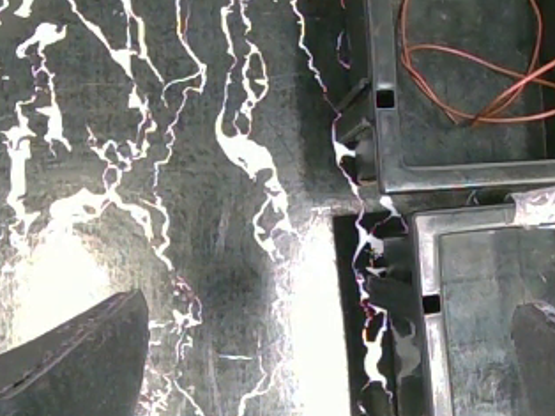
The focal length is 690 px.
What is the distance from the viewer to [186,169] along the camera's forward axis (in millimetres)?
322

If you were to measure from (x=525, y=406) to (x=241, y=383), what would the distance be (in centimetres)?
14.3

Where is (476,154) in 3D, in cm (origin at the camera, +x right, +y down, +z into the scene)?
(9.8, -2.6, 33.3)

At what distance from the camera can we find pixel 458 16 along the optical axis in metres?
0.34

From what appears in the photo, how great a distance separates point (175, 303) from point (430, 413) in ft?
0.42

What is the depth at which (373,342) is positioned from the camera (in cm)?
32.8

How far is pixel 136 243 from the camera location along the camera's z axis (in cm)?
31.9

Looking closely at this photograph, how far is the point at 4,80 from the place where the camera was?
31.6 centimetres

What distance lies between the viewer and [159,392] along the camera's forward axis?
0.32 meters

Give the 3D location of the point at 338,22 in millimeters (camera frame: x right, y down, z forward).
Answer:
(30, -90, 334)

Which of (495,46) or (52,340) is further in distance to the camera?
(495,46)

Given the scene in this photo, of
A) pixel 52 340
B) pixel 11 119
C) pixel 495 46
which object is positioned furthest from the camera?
pixel 495 46

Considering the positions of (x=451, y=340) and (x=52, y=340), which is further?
(x=451, y=340)

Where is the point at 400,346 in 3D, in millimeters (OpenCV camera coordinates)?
(54, 60, 297)

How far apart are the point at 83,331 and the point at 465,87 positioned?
0.863 feet

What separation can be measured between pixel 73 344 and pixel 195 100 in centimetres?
22.5

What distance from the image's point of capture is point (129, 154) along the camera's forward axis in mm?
320

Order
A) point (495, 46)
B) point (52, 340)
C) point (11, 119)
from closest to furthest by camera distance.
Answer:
point (52, 340)
point (11, 119)
point (495, 46)

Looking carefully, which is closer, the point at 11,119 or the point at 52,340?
the point at 52,340

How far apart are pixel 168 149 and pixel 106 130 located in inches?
1.12

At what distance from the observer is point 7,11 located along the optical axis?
12.48 inches

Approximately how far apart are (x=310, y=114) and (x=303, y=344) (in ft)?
0.36

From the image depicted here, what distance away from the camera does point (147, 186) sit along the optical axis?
0.32 meters
